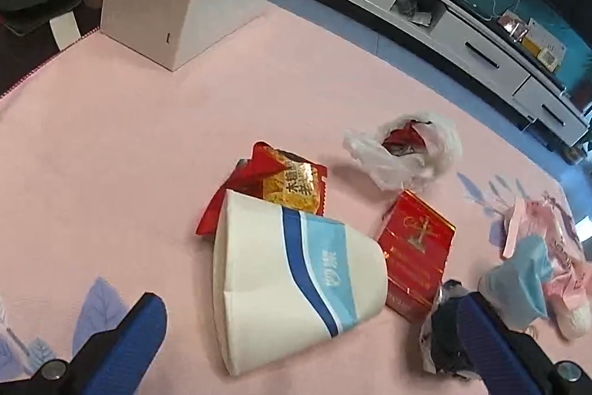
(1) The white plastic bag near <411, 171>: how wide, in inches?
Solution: 2.4
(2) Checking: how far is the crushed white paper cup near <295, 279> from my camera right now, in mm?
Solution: 171
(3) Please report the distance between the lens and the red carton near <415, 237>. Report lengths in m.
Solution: 0.249
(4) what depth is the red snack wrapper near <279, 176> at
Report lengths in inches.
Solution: 8.5
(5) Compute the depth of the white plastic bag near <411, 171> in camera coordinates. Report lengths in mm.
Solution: 275
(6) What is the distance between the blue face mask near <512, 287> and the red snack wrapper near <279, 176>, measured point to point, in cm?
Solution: 20.0
